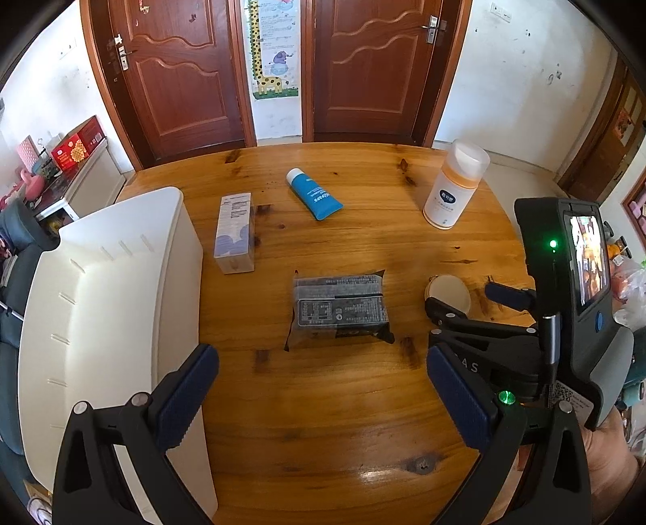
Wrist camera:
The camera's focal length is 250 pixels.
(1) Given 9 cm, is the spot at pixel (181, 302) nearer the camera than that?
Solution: nope
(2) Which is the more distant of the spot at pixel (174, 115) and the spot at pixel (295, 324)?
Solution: the spot at pixel (174, 115)
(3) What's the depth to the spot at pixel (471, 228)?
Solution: 29.0 cm
